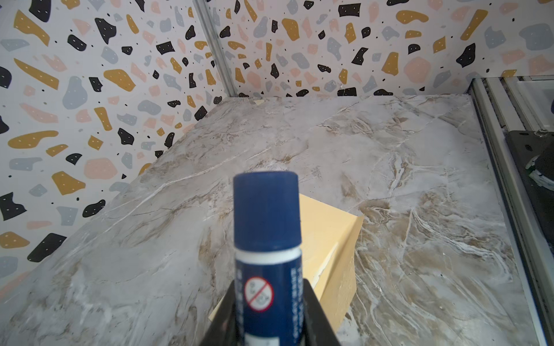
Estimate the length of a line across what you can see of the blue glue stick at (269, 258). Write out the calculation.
Physical size ≈ 2.1 cm
Edges: (235, 260), (301, 258)
Size in pixels = √((301 − 235)² + (260 − 258)²) = 66 px
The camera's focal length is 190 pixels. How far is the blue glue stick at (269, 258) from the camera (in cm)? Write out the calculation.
Depth = focal length × physical size / size in pixels = 190 × 2.1 / 66 = 6.0 cm
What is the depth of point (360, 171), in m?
0.355
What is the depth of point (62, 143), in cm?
40.1
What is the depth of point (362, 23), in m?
0.489
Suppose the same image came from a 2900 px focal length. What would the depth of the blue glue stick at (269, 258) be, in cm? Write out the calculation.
Depth = focal length × physical size / size in pixels = 2900 × 2.1 / 66 = 92.3 cm
